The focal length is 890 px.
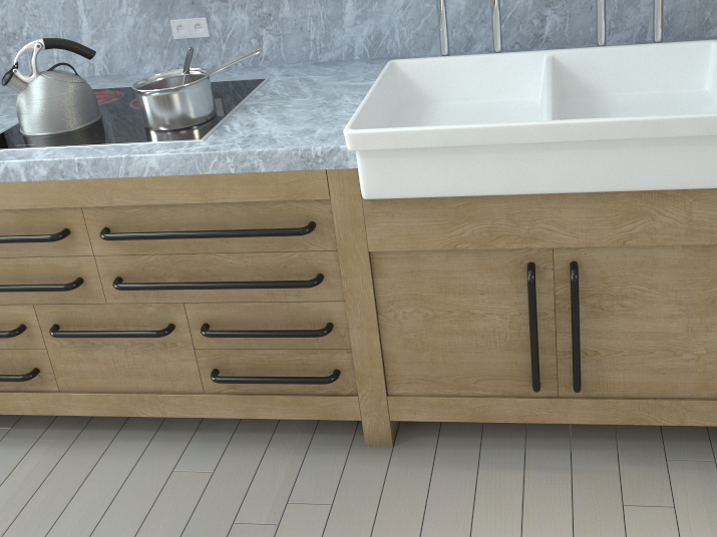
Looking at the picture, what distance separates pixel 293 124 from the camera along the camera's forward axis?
250cm

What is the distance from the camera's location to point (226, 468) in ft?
8.92

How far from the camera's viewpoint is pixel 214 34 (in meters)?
3.18

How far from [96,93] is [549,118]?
1.67 metres

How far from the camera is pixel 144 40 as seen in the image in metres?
3.24

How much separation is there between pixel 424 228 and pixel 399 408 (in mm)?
590

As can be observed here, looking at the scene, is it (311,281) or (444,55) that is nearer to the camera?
(311,281)

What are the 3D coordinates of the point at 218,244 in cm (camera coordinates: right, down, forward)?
(-39, -7, 251)

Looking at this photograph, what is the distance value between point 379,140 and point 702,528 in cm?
128

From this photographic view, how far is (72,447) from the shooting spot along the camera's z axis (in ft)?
9.55

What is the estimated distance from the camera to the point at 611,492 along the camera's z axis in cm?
242

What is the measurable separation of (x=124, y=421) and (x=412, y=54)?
158 centimetres

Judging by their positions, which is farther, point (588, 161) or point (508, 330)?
point (508, 330)

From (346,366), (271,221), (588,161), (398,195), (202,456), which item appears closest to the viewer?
(588,161)

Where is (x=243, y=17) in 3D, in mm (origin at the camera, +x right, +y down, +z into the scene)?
(-410, -892, 3129)

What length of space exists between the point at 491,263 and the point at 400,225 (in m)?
0.26

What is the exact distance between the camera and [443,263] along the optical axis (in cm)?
239

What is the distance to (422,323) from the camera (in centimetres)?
249

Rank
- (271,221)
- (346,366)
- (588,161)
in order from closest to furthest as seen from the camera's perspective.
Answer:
1. (588,161)
2. (271,221)
3. (346,366)

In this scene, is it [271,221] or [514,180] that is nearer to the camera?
[514,180]

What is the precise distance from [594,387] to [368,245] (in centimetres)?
75

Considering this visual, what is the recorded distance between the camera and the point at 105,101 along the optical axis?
2.97m

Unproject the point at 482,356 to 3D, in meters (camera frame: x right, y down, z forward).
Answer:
(0.35, 0.25, 2.50)
